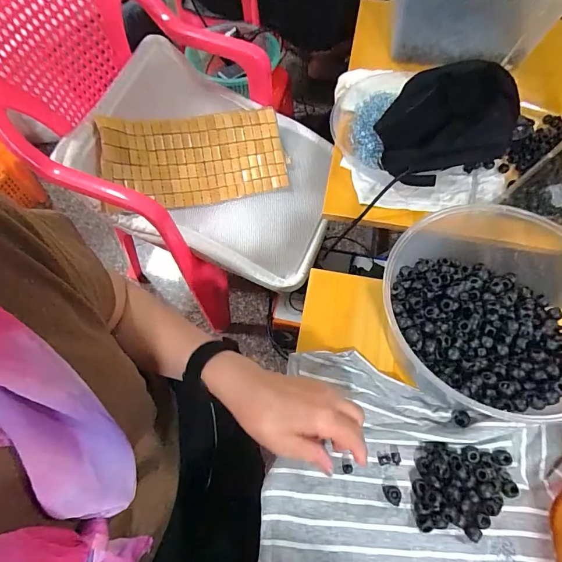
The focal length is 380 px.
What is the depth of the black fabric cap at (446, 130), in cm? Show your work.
Endpoints: (374, 125), (515, 125)
Real span ≈ 19.9 cm
Apparent span = 515 − 374 = 141 px
Distance = focal length × real span ÷ apparent span = 380 × 19.9 ÷ 141 = 53.6 cm
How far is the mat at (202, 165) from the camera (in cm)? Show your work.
Endpoints: (98, 165), (286, 155)
Real span ≈ 38.2 cm
Apparent span = √((286 − 98)² + (165 − 155)²) = 188 px
Distance = focal length × real span ÷ apparent span = 380 × 38.2 ÷ 188 = 77.2 cm
